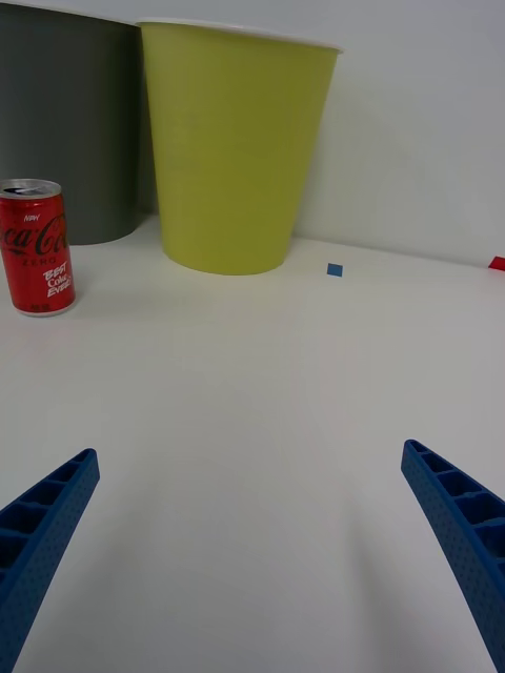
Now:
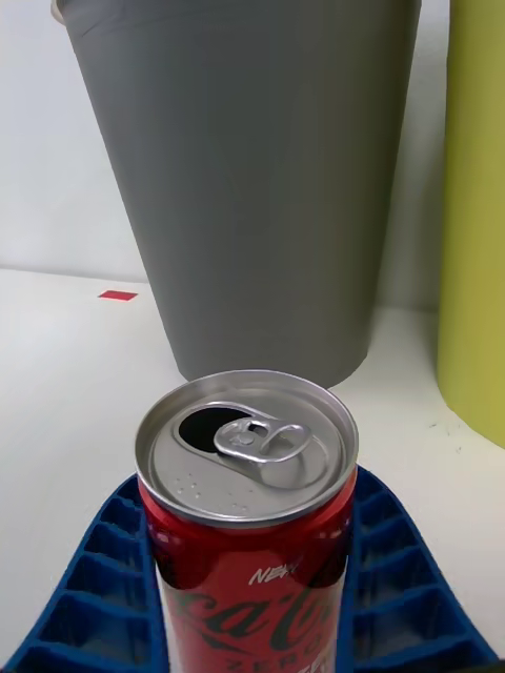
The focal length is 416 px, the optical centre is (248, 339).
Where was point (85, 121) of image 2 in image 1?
out of view
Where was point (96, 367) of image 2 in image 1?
out of view
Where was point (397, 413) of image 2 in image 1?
[134, 252]
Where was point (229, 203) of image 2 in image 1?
[37, 124]
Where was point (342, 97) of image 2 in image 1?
[93, 82]
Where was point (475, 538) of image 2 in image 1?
[145, 283]
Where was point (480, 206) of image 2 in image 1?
[155, 143]
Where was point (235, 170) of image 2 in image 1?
[39, 108]
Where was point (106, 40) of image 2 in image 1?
out of view
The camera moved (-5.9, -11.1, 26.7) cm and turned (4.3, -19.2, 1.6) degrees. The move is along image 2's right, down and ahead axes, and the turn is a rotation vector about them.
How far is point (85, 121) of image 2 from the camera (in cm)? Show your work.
Match in image 1: out of view, so can't triangulate
Estimated depth ≈ 43.9 cm
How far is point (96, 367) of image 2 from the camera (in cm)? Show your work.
Match in image 1: out of view, so can't triangulate
Estimated depth ≈ 33.7 cm
